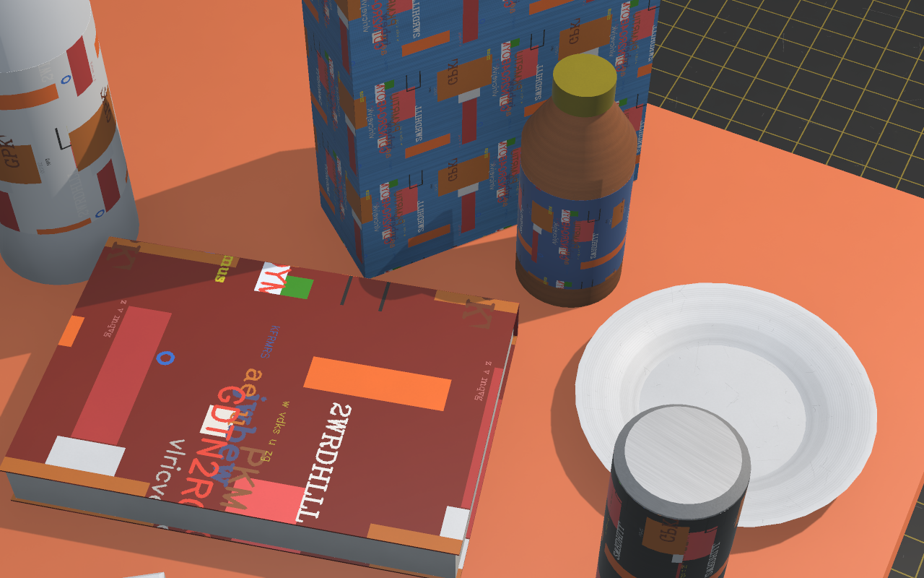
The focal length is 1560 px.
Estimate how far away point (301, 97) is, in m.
0.922
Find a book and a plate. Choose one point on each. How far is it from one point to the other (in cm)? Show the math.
Book: at (271, 407), depth ≈ 74.5 cm
Plate: at (742, 380), depth ≈ 78.5 cm
Difference across the image ≈ 23.2 cm
Depth difference = 78.5 - 74.5 = 4.0 cm
Straight-line distance = √(difference across the image² + depth difference²) = √(23.2² + 4.0²) = 23.5 cm
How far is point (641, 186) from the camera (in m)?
0.877
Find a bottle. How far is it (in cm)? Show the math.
Pixel: (575, 187)
Edges: (519, 177), (633, 183)
Size in the image = √((633 - 519)² + (183 - 177)²) = 114 px
Actual size ≈ 5.6 cm
Depth = focal length × actual size / size in the image = 1560 × 5.6 / 114 = 76.6 cm
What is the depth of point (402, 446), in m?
0.731
